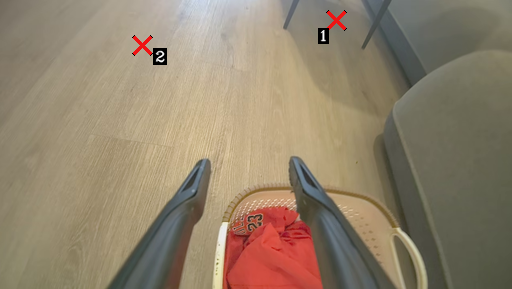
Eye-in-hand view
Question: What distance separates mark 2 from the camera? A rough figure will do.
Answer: It's 590 millimetres away.

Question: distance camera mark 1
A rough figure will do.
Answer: 961 millimetres, roughly.

